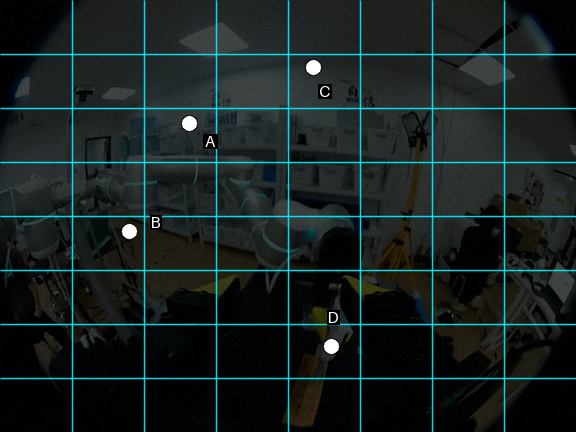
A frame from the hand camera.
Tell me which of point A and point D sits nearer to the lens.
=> Point D.
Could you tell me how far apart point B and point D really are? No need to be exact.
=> 388 cm.
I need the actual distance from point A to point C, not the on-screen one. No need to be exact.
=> 214 cm.
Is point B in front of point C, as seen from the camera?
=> Nope.
